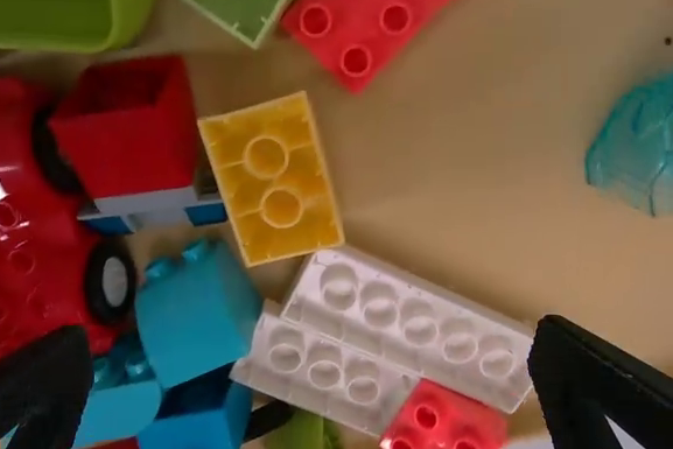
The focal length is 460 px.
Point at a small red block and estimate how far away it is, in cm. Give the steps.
Position in the image: (443, 421)
Endpoints: (395, 417), (505, 417)
Apparent span = 505 - 395 = 110 px
Physical span: about 4.0 cm
Depth = focal length * physical span / apparent span = 460 * 4.0 / 110 = 16.7 cm
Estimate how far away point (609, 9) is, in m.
0.144
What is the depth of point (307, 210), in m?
0.142
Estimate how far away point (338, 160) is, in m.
0.159
